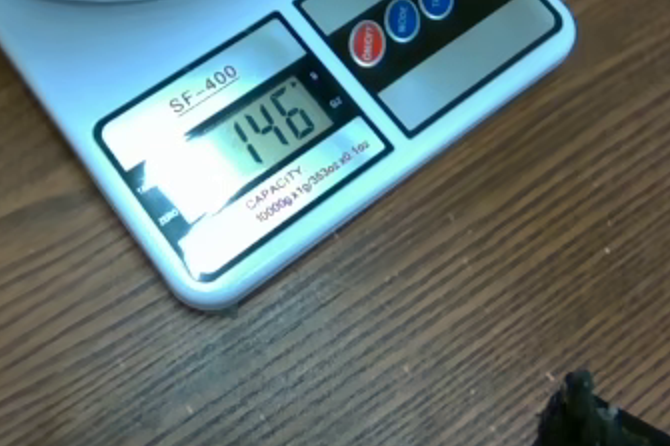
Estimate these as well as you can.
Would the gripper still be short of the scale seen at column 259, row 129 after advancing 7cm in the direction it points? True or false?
True.
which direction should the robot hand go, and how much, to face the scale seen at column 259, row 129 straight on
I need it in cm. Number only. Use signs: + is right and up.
[0.6, 0.6]
